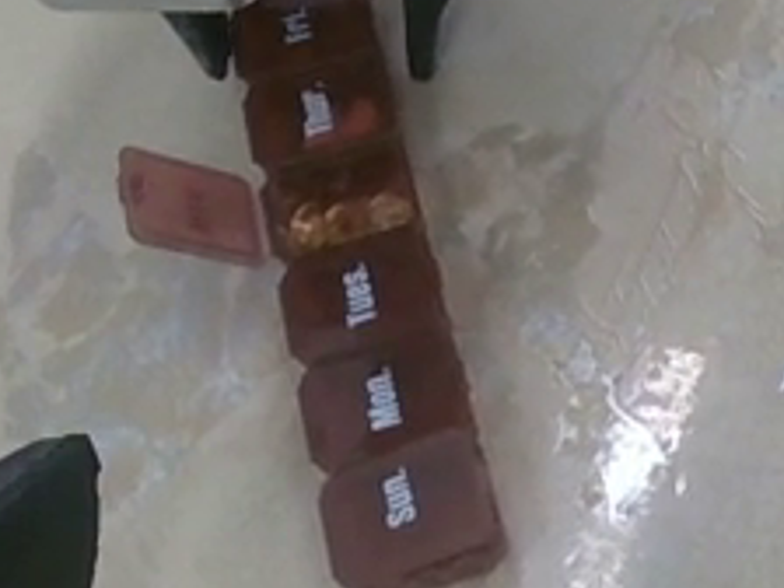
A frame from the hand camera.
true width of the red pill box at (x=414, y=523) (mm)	38
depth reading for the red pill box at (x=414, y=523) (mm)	301
